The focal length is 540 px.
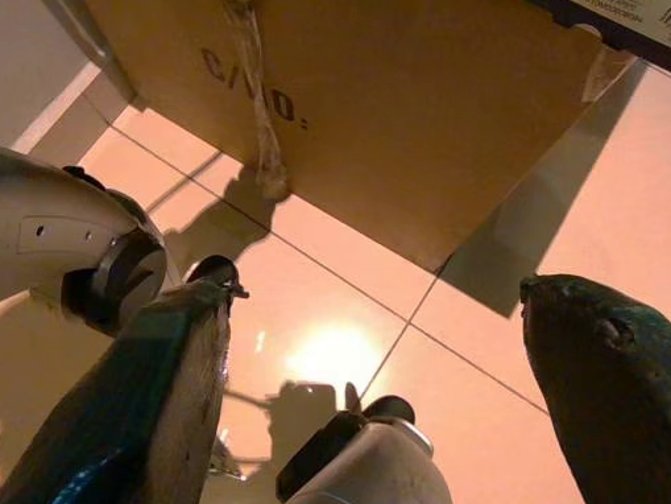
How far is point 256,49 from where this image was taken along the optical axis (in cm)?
43.4

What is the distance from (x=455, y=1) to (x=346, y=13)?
0.087 m

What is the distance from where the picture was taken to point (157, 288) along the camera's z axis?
0.410m

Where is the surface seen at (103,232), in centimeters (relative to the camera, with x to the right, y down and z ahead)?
(-14.9, -1.2, 33.9)

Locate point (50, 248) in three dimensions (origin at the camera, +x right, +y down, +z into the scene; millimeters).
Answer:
(-158, -2, 294)

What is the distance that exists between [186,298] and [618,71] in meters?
0.254

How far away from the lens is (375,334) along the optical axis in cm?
70.4

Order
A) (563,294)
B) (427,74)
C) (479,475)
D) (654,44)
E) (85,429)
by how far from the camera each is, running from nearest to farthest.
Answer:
(85,429), (563,294), (654,44), (427,74), (479,475)

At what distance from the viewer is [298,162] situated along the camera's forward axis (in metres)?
0.641

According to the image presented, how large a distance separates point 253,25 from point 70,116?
16.97 inches

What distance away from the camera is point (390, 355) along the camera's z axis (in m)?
0.700

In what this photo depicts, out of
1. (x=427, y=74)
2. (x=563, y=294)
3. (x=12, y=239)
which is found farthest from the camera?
(x=427, y=74)

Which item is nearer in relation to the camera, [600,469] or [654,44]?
[600,469]

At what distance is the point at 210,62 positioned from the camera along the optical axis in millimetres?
512

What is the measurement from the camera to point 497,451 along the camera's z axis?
66.9 centimetres

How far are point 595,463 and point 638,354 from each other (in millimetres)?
21

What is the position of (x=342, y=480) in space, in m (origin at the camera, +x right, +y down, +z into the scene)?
(0.003, 0.093, 0.216)

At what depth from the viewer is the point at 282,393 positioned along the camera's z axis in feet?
2.265

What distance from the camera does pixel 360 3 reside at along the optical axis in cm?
32.0

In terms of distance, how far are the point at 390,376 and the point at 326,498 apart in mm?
507

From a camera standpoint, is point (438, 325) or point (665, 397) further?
point (438, 325)

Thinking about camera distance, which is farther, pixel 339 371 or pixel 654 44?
pixel 339 371

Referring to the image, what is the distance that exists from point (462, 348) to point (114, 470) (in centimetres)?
67.6
